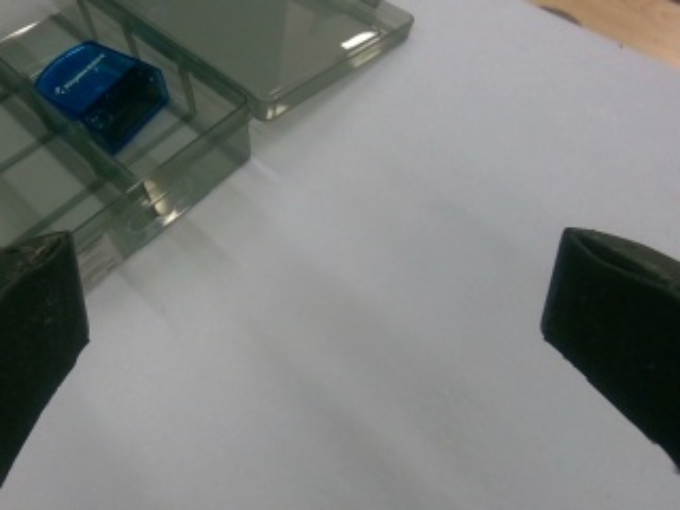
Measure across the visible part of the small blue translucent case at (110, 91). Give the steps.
True span ≈ 6.0 cm
Edges: (66, 53), (147, 122)
Span in the image = √((147 − 66)² + (122 − 53)²) = 106 px
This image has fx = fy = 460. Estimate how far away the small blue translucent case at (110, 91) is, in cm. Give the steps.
Distance from the camera = focal length × true span ÷ span in the image = 460 × 6.0 ÷ 106 = 26.0 cm
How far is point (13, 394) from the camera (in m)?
0.06
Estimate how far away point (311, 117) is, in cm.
26.4
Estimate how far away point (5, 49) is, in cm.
29.8
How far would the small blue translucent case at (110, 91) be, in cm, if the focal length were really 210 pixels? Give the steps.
Distance from the camera = focal length × true span ÷ span in the image = 210 × 6.0 ÷ 106 = 11.9 cm
